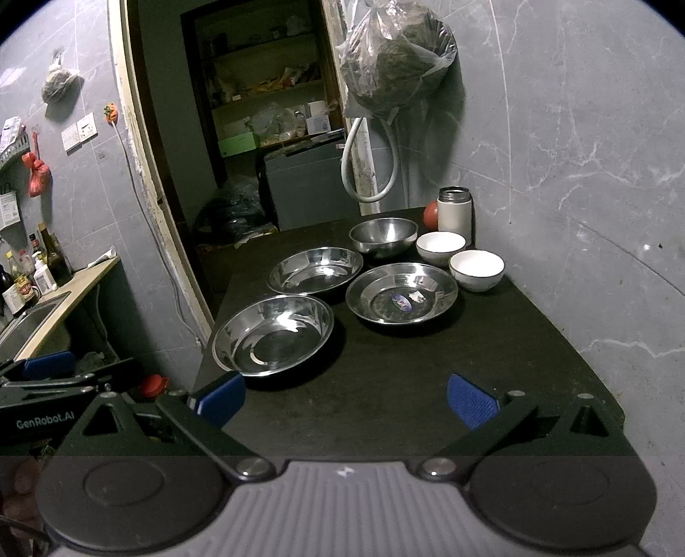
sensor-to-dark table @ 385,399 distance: 32 centimeters
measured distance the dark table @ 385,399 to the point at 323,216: 119 centimeters
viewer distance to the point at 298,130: 198 centimeters
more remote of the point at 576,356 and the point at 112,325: The point at 112,325
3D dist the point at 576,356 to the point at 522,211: 21 centimeters
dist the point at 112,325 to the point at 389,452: 138 centimeters
